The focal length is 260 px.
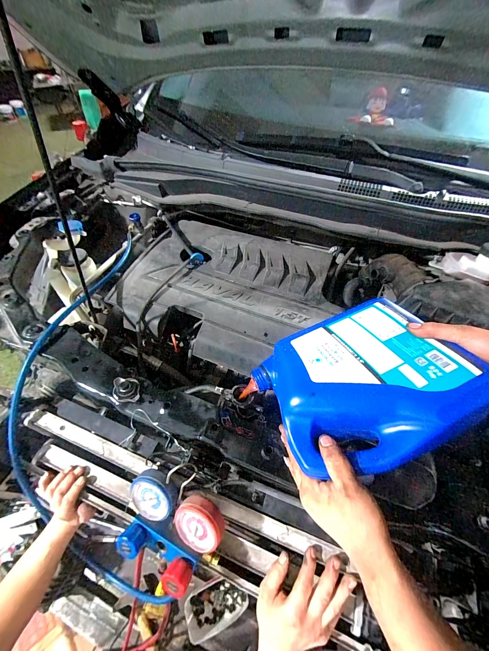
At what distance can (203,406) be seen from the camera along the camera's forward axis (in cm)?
44.0

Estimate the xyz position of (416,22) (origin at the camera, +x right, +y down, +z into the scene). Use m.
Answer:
(0.289, -0.509, 0.437)

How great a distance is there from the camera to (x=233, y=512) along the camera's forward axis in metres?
0.421

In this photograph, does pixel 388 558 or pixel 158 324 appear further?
pixel 158 324

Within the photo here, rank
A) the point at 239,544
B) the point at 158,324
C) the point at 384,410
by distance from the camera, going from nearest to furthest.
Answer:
the point at 384,410, the point at 239,544, the point at 158,324

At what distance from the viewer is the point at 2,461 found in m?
0.491

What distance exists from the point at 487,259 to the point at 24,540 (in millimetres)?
1563

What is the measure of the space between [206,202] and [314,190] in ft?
1.023

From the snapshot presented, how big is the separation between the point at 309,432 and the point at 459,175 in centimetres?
72.4

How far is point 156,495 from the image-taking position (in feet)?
1.300

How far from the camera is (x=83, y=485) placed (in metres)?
0.481

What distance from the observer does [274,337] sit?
0.592 meters

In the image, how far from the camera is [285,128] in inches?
28.32

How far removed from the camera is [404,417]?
1.038ft

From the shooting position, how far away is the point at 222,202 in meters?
0.744

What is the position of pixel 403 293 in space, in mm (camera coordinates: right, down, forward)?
(385, -77, 632)

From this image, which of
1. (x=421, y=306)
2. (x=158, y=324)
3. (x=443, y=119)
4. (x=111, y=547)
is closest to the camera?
(x=421, y=306)

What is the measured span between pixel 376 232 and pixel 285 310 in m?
0.313

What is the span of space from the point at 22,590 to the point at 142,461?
0.341 m

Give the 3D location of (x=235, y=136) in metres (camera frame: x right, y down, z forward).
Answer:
(-0.026, -0.536, 0.737)

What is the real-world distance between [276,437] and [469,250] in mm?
648

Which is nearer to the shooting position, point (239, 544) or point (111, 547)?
point (239, 544)

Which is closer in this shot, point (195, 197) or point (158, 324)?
point (158, 324)
